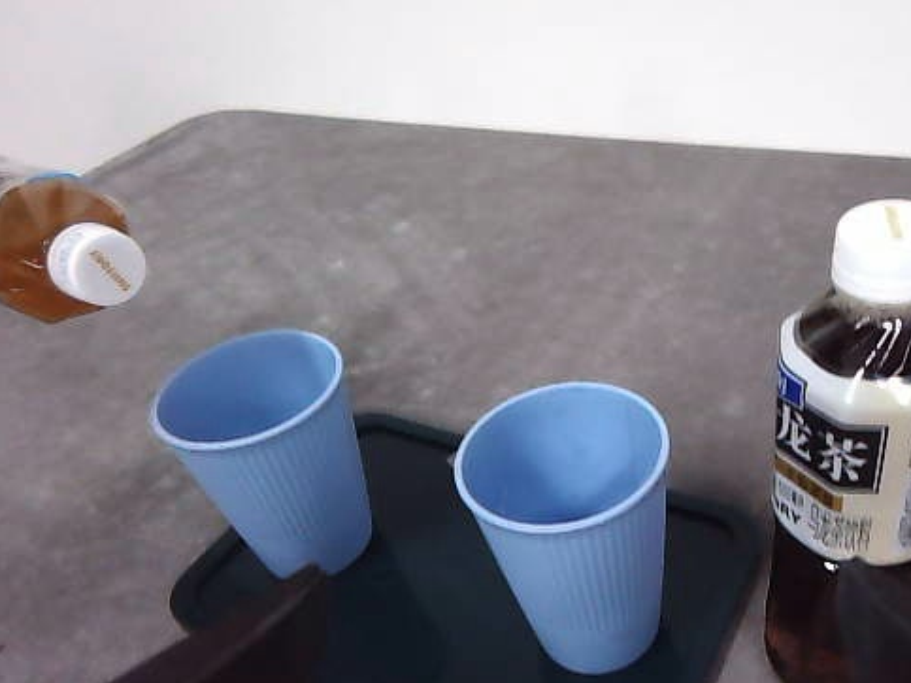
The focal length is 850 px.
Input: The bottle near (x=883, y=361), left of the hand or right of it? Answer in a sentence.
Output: To line up with the bottle near (x=883, y=361), the gripper must shift right.
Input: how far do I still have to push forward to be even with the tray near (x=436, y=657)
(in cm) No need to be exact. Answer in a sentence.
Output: The along-axis distance from the fingertips to the tray near (x=436, y=657) works out to 21 centimeters.
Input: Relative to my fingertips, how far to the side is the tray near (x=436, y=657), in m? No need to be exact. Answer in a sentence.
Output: The lateral move that lines the hand up with the tray near (x=436, y=657) is 0.07 meters left.
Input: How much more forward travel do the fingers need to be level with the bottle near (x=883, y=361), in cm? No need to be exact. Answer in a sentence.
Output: Looking down the gripper's axis, the fingertips are behind the bottle near (x=883, y=361) by 12 centimeters.
